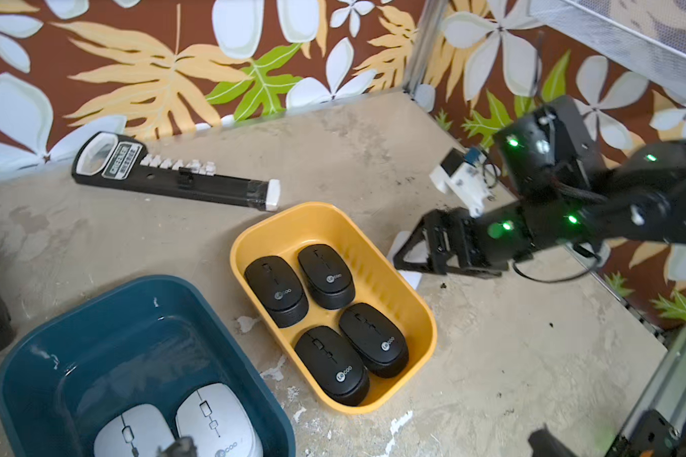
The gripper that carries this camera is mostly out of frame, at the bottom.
Could you tell me how far to the left or right the dark teal tub located at x=45, y=363 is from the fingers? Report lengths in centimeters. Use signs: + is right. -30.1
Do I correct left or right to get aligned with the yellow plastic tub located at x=381, y=280? right
